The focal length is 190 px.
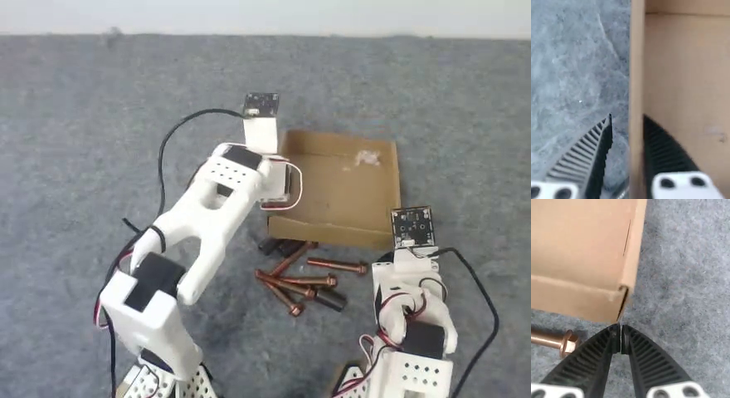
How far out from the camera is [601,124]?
0.116 meters

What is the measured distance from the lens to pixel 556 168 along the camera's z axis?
8.3cm

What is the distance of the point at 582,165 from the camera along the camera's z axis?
0.282 feet

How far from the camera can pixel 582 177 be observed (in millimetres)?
80

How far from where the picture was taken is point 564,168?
0.083 m

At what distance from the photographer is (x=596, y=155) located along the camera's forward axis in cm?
9.2
